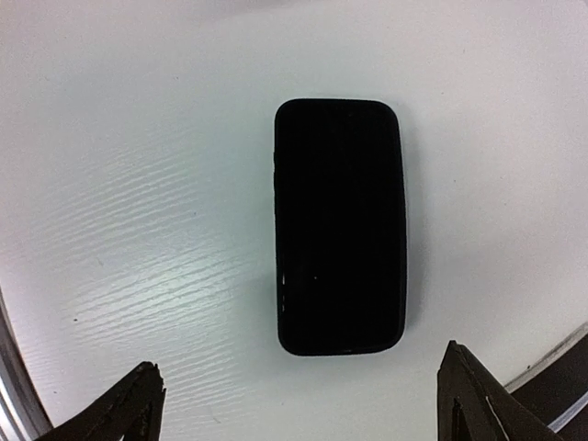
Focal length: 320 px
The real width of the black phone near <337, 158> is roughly 7.6 cm.
